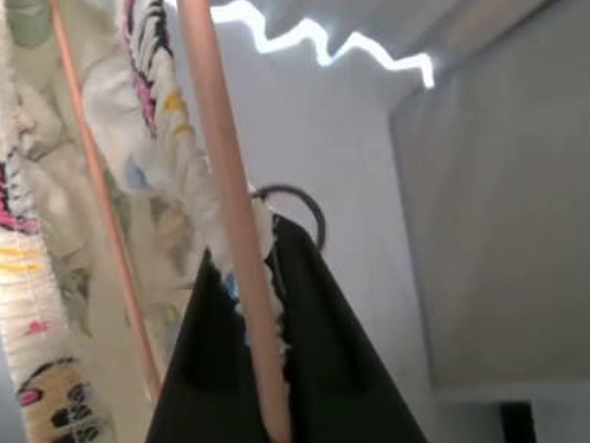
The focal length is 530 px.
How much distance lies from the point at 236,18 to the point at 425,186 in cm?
69.7

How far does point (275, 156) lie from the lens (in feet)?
4.605

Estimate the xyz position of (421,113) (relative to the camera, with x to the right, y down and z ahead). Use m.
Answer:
(0.344, -0.299, 1.536)

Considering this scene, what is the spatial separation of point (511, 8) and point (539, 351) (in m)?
0.863

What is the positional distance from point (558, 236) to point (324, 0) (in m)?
0.832

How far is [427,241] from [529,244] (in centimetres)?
27.9

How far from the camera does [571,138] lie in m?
1.174

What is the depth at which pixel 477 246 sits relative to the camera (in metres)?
1.319

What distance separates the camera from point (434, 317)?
4.582 ft

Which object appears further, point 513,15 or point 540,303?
point 513,15

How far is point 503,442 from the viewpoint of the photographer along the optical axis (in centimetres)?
138.9

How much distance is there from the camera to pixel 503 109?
1.320 m

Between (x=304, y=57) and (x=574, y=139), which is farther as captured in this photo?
(x=304, y=57)

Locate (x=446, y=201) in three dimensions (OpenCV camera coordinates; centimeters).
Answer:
(38.3, -5.1, 141.5)

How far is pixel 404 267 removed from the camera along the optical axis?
146.3cm

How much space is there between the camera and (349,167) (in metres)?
1.497

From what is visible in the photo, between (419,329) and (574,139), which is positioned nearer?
(574,139)

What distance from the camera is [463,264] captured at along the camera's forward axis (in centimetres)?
134.6

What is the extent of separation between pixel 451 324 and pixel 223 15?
101.4 centimetres

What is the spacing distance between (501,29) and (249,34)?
0.651m

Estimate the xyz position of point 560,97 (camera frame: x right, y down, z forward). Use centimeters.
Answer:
(55.3, -26.1, 120.8)
